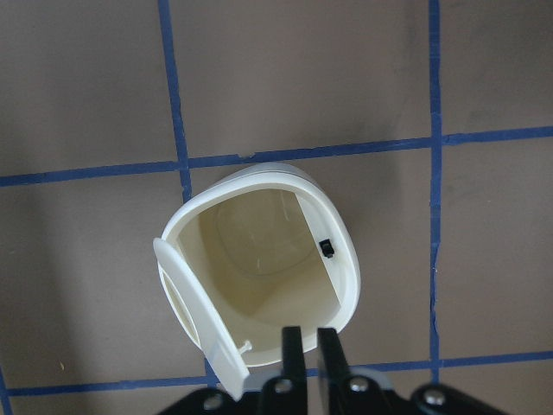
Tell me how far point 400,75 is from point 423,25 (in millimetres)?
46

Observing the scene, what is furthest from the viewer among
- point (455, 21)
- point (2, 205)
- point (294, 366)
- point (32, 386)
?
point (32, 386)

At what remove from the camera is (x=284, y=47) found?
0.36m

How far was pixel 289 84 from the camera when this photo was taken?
36.6 cm

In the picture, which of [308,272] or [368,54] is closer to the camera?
[368,54]

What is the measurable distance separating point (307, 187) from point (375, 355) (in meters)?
0.26

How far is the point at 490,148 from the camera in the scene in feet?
1.23

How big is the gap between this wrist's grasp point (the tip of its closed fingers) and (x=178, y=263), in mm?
91

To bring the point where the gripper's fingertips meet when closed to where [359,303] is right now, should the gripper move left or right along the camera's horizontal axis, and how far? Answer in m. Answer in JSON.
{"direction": "right", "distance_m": 0.069}

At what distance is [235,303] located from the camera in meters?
0.36

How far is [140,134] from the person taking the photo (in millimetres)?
379

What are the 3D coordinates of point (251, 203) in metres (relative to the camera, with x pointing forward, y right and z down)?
(0.387, -0.030, -0.001)

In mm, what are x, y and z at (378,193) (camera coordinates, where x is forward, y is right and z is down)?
(387, 93, -11)

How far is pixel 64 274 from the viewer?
414 mm

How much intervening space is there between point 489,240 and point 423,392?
0.33m

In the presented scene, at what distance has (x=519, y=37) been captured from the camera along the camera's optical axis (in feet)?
1.16

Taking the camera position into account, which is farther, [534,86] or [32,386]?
[32,386]

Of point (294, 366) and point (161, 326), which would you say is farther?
point (161, 326)

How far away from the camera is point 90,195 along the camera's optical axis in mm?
394

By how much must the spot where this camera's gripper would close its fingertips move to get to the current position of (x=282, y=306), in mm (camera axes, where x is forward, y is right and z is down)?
(200, -10, 32)

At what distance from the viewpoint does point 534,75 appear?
1.185ft

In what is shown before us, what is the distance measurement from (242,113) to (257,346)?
206 mm

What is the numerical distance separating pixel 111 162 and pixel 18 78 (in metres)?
0.11

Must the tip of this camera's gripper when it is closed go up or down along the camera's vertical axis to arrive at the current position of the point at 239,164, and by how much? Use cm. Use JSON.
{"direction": "up", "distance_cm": 9.8}

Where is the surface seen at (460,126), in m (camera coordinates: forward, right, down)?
(0.372, 0.167, -0.073)

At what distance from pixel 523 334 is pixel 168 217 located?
0.39m

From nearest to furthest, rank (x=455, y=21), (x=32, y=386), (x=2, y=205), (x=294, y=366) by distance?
(x=294, y=366) < (x=455, y=21) < (x=2, y=205) < (x=32, y=386)
